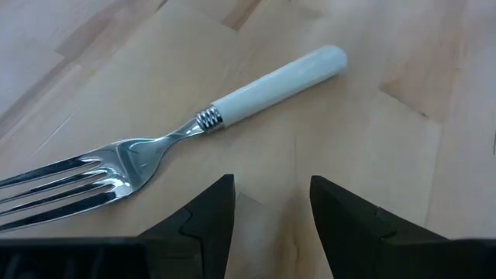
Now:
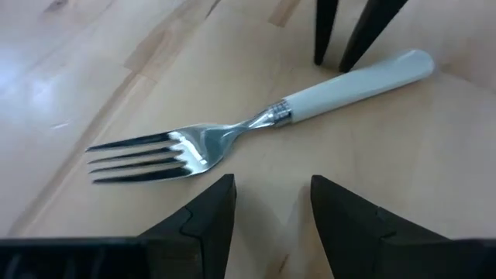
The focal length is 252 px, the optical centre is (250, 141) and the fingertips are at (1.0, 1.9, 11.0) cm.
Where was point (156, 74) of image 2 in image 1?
[93, 64]
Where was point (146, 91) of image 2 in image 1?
[80, 82]
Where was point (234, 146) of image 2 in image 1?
[164, 160]
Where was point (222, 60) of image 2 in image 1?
[166, 60]
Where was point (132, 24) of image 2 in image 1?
[71, 5]
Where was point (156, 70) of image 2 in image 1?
[95, 59]
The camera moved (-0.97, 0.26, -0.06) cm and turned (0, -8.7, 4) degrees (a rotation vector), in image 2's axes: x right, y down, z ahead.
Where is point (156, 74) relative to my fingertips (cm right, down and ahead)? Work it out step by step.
Match in image 1: (93, 64)
Lens distortion: small
Without the rotation = (93, 64) rotated by (0, 8.7, -4) degrees = (137, 79)
Parallax in x = 137 - 156 = -19 px
Pixels from centre = 137 - 250 = -113 px
Depth = (focal length * move right - pixels from centre * move ahead) / parallax = (252 * (-0.97) - (-113) * (-0.06)) / (-19) = (-244.44 - 6.78) / (-19) = -251.22 / (-19) = 13.2 cm
Right of the camera = (x - centre x) * depth / focal length = (156 - 250) * 13.2 / 252 = -4.9 cm
Down from the camera = (y - centre y) * depth / focal length = (74 - 141) * 13.2 / 252 = -3.5 cm
Offset = (right, down, depth) - fingertips = (-4.9, -3.5, 13.2) - (1.0, 1.9, 11.0) = (-5.9, -5.4, 2.2) cm
Between the fingers? no
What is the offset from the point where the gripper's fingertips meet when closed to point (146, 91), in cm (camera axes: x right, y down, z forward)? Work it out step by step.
Match in image 1: (80, 82)
Lens distortion: small, but the shift is too small to rely on once the turn is undone
Depth: about 12.6 cm
Right of the camera = (x - centre x) * depth / focal length = (146 - 250) * 12.6 / 252 = -5.2 cm
Down from the camera = (y - centre y) * depth / focal length = (91 - 141) * 12.6 / 252 = -2.5 cm
Offset = (right, down, depth) - fingertips = (-5.2, -2.5, 12.6) - (1.0, 1.9, 11.0) = (-6.2, -4.4, 1.6) cm
Between the fingers? no
